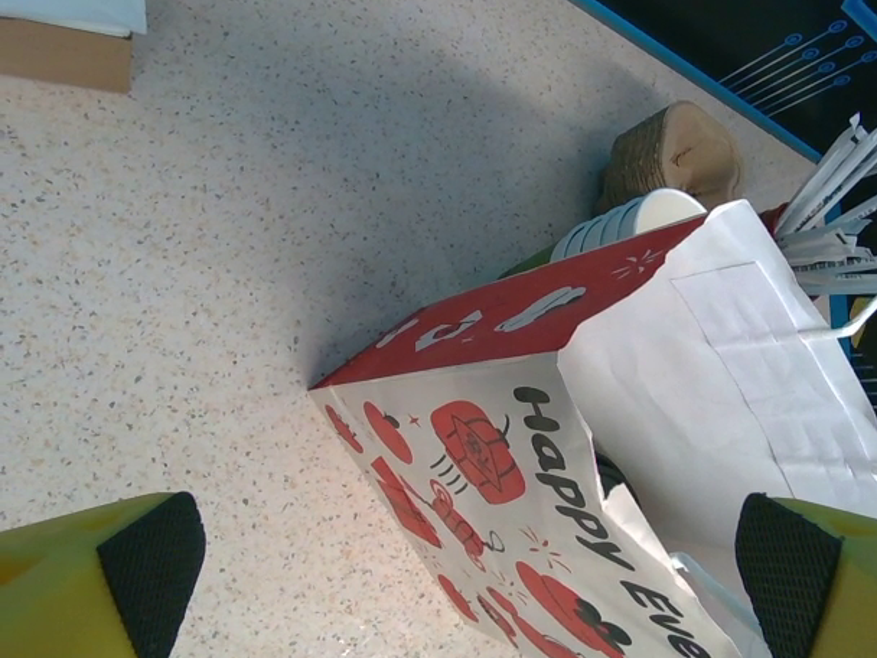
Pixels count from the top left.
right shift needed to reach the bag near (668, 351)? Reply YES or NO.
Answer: YES
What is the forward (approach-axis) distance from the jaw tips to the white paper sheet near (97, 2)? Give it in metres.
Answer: 0.262 metres
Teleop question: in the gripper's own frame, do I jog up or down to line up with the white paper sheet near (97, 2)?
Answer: Up
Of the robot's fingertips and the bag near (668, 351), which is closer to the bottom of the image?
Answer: The robot's fingertips
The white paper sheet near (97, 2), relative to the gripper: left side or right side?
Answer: Left
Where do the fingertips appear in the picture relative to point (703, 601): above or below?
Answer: Above
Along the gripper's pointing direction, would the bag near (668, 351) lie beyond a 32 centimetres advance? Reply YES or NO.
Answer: NO
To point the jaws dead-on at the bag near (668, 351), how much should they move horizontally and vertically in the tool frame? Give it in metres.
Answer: Right by 0.100 metres, down by 0.071 metres
